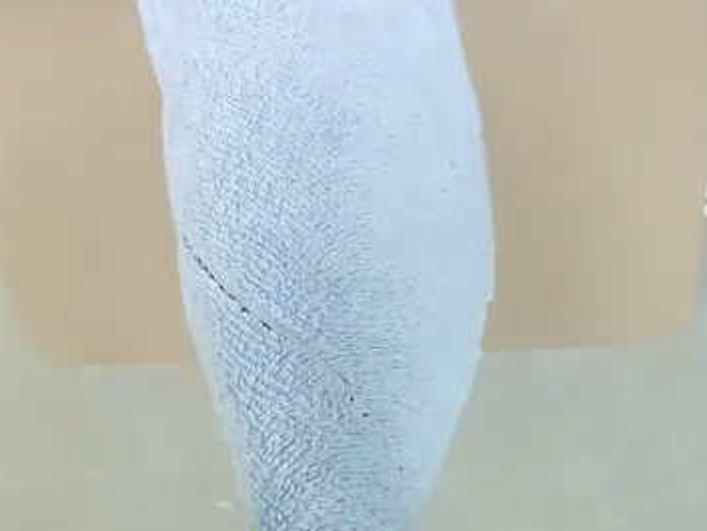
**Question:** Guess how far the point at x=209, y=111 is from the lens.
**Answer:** ~118 mm

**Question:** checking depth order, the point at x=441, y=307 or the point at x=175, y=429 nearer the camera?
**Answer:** the point at x=441, y=307

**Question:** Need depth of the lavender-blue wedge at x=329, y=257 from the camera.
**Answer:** ~115 mm

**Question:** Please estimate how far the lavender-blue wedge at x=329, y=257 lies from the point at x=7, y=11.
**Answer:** ~486 mm

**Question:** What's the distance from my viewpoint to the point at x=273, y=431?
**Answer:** ~112 mm

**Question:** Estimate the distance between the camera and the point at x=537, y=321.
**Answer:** ~590 mm

